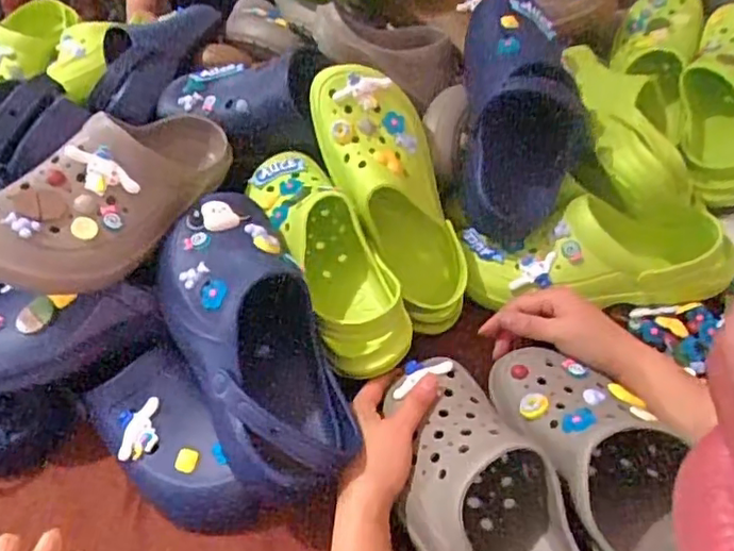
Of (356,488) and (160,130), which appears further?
(160,130)

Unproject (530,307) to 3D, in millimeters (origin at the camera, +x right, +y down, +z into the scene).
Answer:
(153, 30, 609)

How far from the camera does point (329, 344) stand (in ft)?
1.85

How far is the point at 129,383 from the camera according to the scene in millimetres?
575

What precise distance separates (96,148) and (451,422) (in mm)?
383

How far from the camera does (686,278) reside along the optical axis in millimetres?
666

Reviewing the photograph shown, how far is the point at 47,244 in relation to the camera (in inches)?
20.82

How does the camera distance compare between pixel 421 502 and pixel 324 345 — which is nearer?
pixel 421 502

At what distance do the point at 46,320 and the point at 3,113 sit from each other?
19.7 centimetres

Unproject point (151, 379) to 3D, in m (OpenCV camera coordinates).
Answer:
(-0.190, 0.092, 0.573)

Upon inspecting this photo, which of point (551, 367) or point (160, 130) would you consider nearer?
point (551, 367)

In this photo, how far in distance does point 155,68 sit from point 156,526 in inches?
20.23

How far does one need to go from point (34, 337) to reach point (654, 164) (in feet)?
2.04

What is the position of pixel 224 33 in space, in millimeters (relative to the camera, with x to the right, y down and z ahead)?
(-191, -326, 876)

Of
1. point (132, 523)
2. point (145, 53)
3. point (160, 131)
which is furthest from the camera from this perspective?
point (145, 53)

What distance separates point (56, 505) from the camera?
59.2cm

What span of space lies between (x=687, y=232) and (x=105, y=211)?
607 mm

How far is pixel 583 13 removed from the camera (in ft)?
2.84

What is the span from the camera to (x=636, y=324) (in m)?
0.67

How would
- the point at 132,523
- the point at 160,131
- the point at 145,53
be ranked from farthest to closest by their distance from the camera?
the point at 145,53, the point at 160,131, the point at 132,523

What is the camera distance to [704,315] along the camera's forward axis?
0.66m

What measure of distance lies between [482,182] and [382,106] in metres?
0.15

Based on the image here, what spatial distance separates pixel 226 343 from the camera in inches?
20.38
